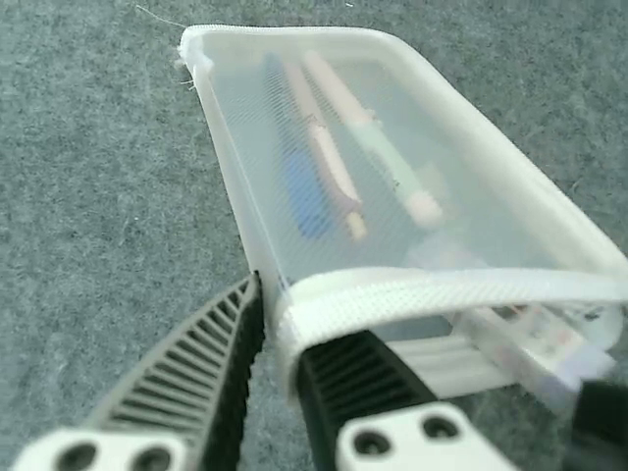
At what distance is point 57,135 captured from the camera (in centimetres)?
22.5

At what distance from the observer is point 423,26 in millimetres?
258

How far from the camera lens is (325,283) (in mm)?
114

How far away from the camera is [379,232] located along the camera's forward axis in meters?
0.20

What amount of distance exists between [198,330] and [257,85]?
16.0 centimetres

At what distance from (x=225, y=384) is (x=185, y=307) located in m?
0.14

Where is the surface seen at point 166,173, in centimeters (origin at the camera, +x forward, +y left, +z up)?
(23.0, 7.6, 3.5)

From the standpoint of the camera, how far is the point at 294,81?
0.24 m

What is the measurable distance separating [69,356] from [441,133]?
0.22 m

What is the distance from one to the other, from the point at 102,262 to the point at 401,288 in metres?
0.17

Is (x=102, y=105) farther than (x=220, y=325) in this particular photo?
Yes

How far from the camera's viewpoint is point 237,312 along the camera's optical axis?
0.12 m

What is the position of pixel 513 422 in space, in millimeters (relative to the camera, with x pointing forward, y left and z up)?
(241, -109, -98)

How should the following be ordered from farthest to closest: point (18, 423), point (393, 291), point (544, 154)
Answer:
point (544, 154) → point (18, 423) → point (393, 291)

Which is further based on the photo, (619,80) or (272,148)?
(619,80)

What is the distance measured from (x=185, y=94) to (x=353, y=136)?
3.62 inches

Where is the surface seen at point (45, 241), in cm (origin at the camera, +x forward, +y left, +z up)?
(21.9, 13.2, -0.1)

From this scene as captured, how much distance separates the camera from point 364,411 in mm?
85

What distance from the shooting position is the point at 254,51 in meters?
0.23

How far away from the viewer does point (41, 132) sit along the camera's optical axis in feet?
0.74

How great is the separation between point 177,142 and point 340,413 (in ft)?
0.61

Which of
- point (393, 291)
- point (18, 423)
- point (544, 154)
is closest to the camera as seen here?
point (393, 291)
